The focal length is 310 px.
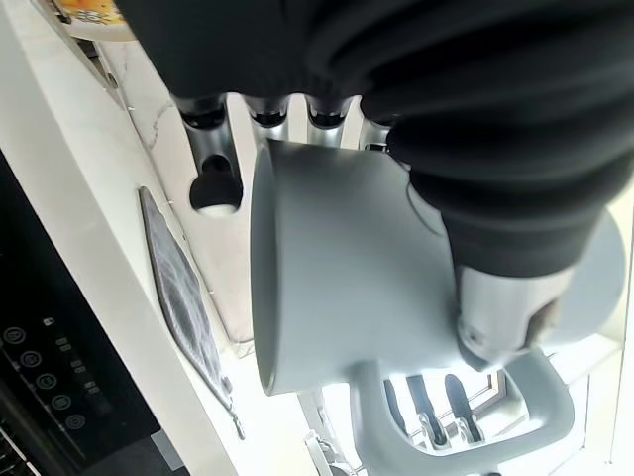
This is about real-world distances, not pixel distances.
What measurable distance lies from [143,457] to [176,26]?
398 mm

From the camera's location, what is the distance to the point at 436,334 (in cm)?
9.5

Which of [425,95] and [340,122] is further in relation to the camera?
[340,122]

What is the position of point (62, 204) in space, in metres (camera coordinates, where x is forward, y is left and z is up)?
(0.222, 0.187, 0.037)

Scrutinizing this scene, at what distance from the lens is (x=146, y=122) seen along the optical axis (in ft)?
2.26

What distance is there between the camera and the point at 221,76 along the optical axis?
0.07 metres

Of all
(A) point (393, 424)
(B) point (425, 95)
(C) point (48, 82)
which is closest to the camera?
(B) point (425, 95)

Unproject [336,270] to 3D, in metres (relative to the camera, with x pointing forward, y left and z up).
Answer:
(0.088, -0.004, -0.004)

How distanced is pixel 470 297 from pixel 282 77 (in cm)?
7.1

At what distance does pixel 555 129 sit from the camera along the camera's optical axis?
0.05 metres

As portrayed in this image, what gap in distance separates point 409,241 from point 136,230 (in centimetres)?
29.3

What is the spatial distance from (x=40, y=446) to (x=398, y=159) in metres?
0.41

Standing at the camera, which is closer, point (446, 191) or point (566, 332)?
point (446, 191)

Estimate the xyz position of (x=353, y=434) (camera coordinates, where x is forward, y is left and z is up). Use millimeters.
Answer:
(86, -9, -50)

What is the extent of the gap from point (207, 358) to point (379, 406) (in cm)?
31.7

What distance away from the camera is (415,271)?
93 millimetres

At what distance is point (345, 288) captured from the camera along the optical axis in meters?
0.09

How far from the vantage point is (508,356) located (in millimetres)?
88

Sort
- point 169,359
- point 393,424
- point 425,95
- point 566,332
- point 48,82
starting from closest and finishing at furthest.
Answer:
point 425,95 → point 393,424 → point 566,332 → point 48,82 → point 169,359

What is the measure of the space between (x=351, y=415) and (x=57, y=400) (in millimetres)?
334

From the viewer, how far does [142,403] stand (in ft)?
1.01

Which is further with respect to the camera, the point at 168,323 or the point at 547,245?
the point at 168,323

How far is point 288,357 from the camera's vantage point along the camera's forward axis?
90mm
